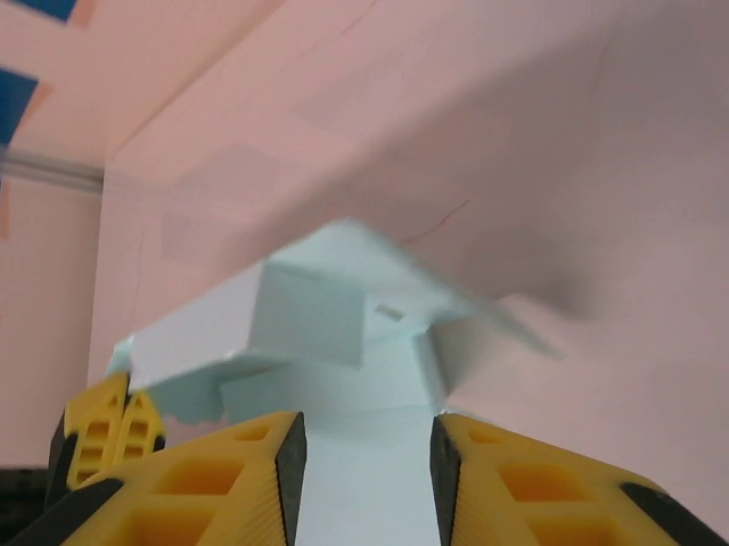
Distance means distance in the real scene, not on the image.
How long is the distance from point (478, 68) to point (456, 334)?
5.54 inches

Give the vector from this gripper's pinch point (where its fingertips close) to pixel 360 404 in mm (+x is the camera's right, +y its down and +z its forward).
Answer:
(-2, 46, 177)

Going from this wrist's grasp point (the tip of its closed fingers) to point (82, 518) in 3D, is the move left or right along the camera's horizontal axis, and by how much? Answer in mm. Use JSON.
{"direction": "left", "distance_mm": 36}

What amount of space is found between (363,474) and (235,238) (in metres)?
0.24

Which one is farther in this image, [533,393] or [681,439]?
[533,393]

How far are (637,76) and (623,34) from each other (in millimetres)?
21

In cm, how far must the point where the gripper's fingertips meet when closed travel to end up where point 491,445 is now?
2.8

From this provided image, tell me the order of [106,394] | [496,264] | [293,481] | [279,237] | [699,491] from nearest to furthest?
[293,481] → [699,491] → [496,264] → [106,394] → [279,237]

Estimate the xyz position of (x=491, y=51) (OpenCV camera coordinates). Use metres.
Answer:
(0.067, -0.115, 0.231)

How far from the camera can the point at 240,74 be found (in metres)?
0.43

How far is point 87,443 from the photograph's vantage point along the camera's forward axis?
23.0 cm

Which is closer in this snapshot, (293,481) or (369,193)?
(293,481)

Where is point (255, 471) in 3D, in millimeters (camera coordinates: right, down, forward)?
(-16, 29, 66)

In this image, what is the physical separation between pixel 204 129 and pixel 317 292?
1.211 ft

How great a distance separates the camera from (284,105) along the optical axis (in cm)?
36.7

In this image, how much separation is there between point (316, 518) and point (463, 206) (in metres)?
0.22

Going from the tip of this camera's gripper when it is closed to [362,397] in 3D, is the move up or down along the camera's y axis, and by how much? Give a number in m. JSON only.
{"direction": "down", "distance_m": 0.041}

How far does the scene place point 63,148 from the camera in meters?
0.69

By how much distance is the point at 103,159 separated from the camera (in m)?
0.74

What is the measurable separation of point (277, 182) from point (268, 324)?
221 millimetres

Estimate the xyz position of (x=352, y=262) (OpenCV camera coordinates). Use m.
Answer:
(-0.004, -0.004, 0.169)

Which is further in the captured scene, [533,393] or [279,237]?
[279,237]

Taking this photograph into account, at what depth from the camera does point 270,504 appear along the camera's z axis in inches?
2.59

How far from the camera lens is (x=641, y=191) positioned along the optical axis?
17.5cm

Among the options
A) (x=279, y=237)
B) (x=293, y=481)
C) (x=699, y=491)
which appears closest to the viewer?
(x=293, y=481)

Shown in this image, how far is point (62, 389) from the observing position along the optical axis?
72.0cm

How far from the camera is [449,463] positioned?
77 millimetres
